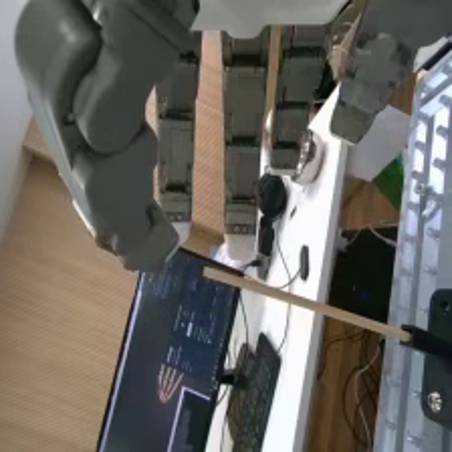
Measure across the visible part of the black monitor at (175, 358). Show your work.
Actual size ≈ 31.4 cm
Edge pixels: (124, 346), (222, 370)
Size in pixels = √((222 − 124)² + (370 − 346)²) = 101 px
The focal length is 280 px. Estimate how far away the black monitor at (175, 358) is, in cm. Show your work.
Distance = focal length × actual size / size in pixels = 280 × 31.4 / 101 = 87.0 cm
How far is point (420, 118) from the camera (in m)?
0.289
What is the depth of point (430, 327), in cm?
20.8
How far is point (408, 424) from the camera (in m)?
0.222
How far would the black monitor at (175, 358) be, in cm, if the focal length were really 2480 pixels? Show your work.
Distance = focal length × actual size / size in pixels = 2480 × 31.4 / 101 = 771.0 cm
